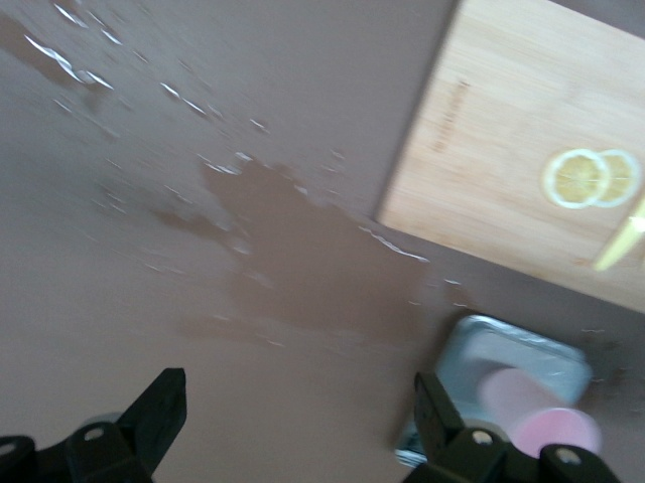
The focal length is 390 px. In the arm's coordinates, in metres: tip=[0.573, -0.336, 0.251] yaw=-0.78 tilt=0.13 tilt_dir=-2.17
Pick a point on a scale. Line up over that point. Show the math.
Scale: at (484, 347)
Where the gripper would land: (310, 253)
Offset right in the picture ≈ 0.178 m
Offset up in the picture ≈ -0.097 m
Picture right, in the arm's axes = (cos(yaw), sin(yaw)) = (cos(-0.78), sin(-0.78)) = (0.711, -0.703)
Picture up, in the arm's axes = (-sin(yaw), cos(yaw)) = (0.703, 0.711)
Move = offset right × picture right + offset up × picture up = 0.178 × (0.711, -0.703) + (-0.097) × (0.703, 0.711) = (0.058, -0.194) m
Goal = tip + move = (0.573, -0.336) + (0.058, -0.194) = (0.631, -0.530) m
Length of the move = √(0.058² + (-0.194)²) = 0.202 m
Lined up to begin with (within 0.02 m)? 0.202 ≥ 0.02, so no
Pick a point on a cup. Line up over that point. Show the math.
Cup: at (551, 431)
Where the gripper would land: (310, 253)
Offset right in the picture ≈ 0.204 m
Offset up in the picture ≈ -0.133 m
Picture right, in the arm's axes = (cos(yaw), sin(yaw)) = (cos(-0.78), sin(-0.78)) = (0.711, -0.703)
Picture up, in the arm's axes = (-sin(yaw), cos(yaw)) = (0.703, 0.711)
Move = offset right × picture right + offset up × picture up = 0.204 × (0.711, -0.703) + (-0.133) × (0.703, 0.711) = (0.052, -0.238) m
Goal = tip + move = (0.573, -0.336) + (0.052, -0.238) = (0.625, -0.574) m
Length of the move = √(0.052² + (-0.238)²) = 0.244 m
Lined up to begin with (within 0.02 m)? 0.244 ≥ 0.02, so no
